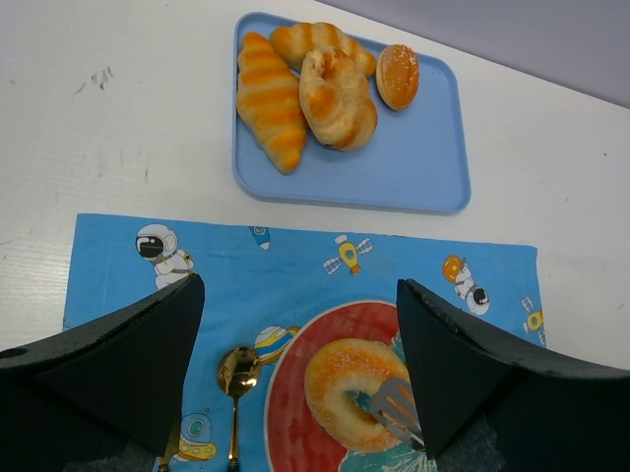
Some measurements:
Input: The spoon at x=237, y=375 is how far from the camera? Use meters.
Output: 0.345 m
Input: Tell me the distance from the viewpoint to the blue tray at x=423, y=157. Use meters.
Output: 0.493 m
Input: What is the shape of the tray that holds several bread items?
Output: Rectangular with rounded corners.
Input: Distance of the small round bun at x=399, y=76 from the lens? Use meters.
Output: 0.457 m
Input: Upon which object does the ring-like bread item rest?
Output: The ring-like bread item rests on the red plate.
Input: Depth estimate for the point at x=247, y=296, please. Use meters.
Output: 0.377 m
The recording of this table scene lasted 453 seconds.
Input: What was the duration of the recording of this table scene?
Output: The recording lasted 453 seconds.
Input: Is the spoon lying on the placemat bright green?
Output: No, the spoon is gold-coloured.
